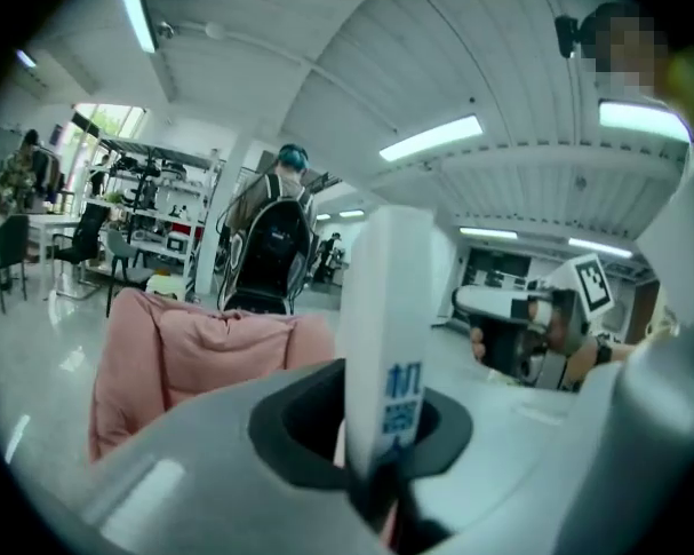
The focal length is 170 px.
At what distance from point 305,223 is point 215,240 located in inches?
87.25

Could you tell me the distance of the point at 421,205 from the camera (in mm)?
3539

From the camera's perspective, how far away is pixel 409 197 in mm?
3375

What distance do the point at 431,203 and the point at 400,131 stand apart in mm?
1970

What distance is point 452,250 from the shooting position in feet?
12.702

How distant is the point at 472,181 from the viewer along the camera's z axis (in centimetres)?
206.0

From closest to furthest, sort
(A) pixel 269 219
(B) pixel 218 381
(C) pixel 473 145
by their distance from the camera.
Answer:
(B) pixel 218 381 < (A) pixel 269 219 < (C) pixel 473 145

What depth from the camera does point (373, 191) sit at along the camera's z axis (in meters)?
3.272

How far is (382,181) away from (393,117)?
4.342 ft

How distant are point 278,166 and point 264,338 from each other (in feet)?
2.792

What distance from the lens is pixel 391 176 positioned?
2.635m

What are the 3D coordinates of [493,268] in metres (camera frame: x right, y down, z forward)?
(4.087, -0.246, 3.970)

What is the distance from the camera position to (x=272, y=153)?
5743 mm

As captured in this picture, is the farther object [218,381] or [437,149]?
[437,149]

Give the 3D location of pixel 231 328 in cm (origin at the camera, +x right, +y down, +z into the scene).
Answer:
(-31.3, 14.1, 40.9)

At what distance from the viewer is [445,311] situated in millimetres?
4491

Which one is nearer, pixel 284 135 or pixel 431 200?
pixel 284 135

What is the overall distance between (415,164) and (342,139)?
1.165m

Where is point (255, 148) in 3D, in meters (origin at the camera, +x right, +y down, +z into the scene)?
(-3.606, -5.090, 5.364)

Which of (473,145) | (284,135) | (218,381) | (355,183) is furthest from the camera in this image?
(355,183)

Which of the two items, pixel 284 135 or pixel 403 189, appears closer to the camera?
pixel 284 135

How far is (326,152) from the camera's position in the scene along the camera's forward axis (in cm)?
260.8

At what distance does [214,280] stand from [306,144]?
2.662 m
